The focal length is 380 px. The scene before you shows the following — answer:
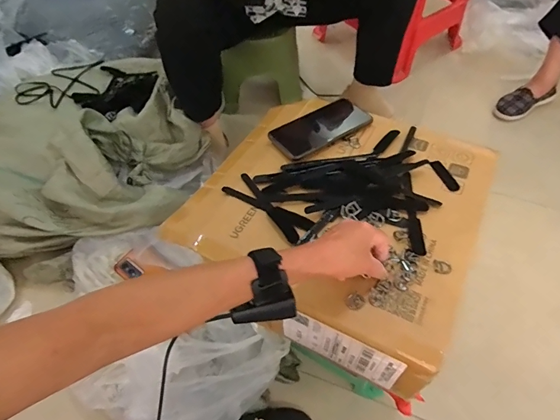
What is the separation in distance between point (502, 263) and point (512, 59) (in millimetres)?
803

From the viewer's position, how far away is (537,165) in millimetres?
1083

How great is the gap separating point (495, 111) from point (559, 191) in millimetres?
307

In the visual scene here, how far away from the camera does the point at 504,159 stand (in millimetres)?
1095

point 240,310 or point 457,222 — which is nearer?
point 240,310

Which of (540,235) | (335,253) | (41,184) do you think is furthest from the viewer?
(540,235)

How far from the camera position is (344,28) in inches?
57.35

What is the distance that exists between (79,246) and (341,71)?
1.03 metres

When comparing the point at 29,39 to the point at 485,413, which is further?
the point at 29,39

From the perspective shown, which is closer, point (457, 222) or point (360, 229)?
point (360, 229)

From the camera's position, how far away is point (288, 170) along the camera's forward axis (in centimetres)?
56.8

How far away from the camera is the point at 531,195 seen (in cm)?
102.9

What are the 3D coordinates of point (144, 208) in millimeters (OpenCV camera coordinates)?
(-261, -3, 733)

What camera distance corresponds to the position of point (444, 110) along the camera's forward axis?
115.0cm

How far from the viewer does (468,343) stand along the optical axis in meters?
0.77

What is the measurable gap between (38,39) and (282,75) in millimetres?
759

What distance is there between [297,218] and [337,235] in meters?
0.12

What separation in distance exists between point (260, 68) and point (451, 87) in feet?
2.00

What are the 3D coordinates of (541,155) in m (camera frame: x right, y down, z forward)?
(0.757, -0.157, 1.097)

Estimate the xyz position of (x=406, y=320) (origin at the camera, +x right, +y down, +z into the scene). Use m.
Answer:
(0.140, 0.123, 0.419)

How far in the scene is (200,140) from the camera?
87.1cm

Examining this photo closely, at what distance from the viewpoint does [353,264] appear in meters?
0.39

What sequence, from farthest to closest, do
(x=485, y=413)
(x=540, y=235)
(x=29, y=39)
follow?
(x=29, y=39) → (x=540, y=235) → (x=485, y=413)
